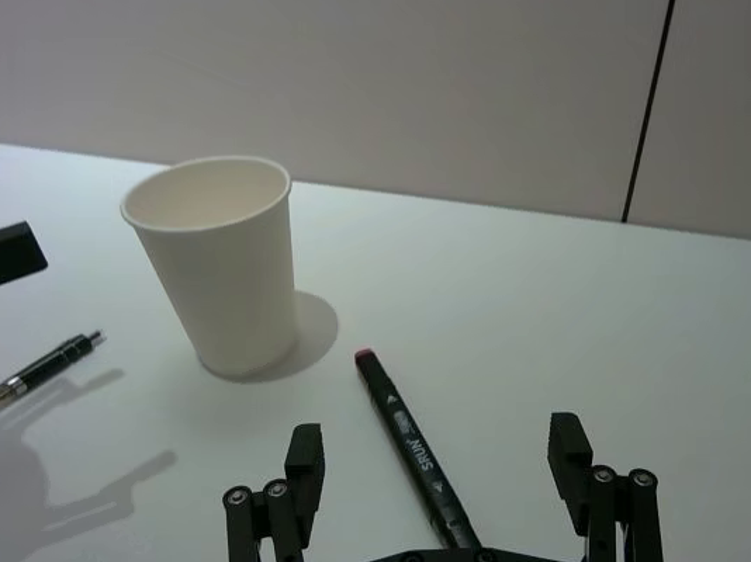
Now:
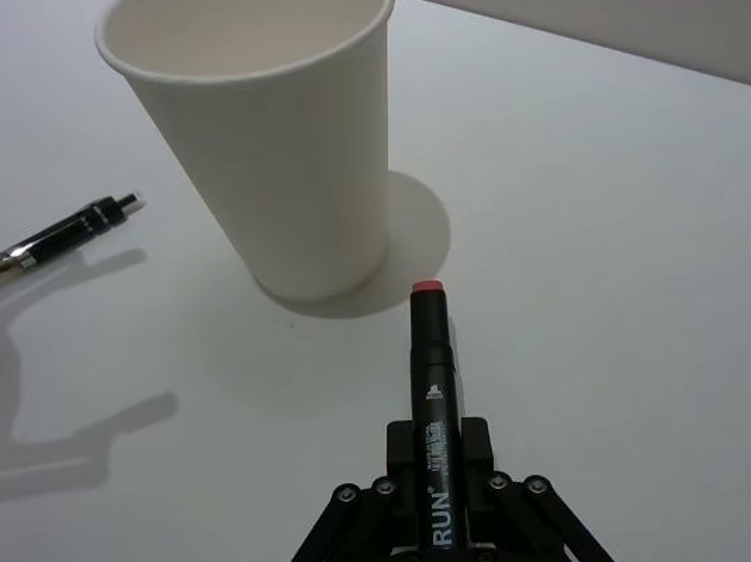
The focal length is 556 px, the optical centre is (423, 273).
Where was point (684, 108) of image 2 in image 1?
[481, 228]
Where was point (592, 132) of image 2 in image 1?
[425, 250]
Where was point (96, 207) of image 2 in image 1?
[71, 343]
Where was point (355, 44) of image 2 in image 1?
[277, 203]
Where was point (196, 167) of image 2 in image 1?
[178, 287]
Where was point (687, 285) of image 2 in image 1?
[499, 329]
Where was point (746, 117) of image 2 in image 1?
[519, 228]
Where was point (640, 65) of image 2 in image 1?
[449, 205]
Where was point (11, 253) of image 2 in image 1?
[8, 382]
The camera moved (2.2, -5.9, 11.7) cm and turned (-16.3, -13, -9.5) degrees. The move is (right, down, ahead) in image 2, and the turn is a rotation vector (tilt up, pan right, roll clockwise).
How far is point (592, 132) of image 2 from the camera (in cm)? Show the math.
Same point in image 1: (425, 250)
Lens distortion: small
Without the rotation = (425, 250) rotated by (16.3, 13, 9.5) degrees = (576, 94)
Disparity in y = 94 - 132 = -38 px
Pixels from centre = 94 - 273 = -179 px
Depth = (focal length * move down - pixels from centre * move ahead) / disparity = (556 * (-5.9) - (-179) * 11.7) / (-38) = (-3280.4 - (-2094.3)) / (-38) = -1186.1 / (-38) = 31.2 cm
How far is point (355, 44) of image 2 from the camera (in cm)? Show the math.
Same point in image 1: (277, 203)
Lens distortion: small
Without the rotation = (277, 203) rotated by (16.3, 13, 9.5) degrees = (428, 22)
Disparity in x = 428 - 355 = 73 px
Pixels from centre = 428 - 423 = 5 px
Depth = (focal length * move right - pixels from centre * move ahead) / disparity = (556 * 2.2 - 5 * 11.7) / 73 = (1223.2 - 58.5) / 73 = 1164.7 / 73 = 16.0 cm
